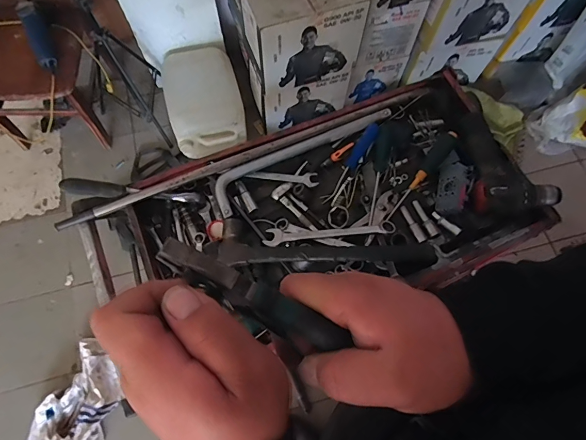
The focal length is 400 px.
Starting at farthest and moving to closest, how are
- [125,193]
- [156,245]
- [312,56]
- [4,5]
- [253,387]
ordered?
[4,5] → [312,56] → [156,245] → [125,193] → [253,387]

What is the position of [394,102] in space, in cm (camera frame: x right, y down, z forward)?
(20.6, -23.8, 80.6)

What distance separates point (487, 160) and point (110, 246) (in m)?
1.125

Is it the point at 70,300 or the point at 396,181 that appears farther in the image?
the point at 70,300

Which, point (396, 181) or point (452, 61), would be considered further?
point (452, 61)

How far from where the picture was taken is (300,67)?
1329 millimetres

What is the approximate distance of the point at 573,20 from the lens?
1540 millimetres

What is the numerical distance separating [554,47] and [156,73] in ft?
5.416

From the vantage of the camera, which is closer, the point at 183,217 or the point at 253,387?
the point at 253,387

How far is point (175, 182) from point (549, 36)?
1.668 m

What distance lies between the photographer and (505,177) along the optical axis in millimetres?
707

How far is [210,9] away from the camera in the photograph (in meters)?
1.466

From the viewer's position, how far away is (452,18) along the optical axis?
1356mm

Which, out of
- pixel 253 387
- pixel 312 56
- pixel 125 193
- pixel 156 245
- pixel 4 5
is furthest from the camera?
pixel 4 5

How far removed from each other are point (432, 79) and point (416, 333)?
73.5 cm

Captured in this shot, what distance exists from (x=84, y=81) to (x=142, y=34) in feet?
1.092

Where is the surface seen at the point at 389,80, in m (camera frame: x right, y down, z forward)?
(0.406, -0.584, 1.668)

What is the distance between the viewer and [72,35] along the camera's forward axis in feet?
4.410

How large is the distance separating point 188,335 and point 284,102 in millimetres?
1402

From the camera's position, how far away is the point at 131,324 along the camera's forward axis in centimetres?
20.2

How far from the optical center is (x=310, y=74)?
1.386m

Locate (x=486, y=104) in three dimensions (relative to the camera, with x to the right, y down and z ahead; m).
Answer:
(0.831, -0.497, 1.703)

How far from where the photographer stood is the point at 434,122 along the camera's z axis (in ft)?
2.683
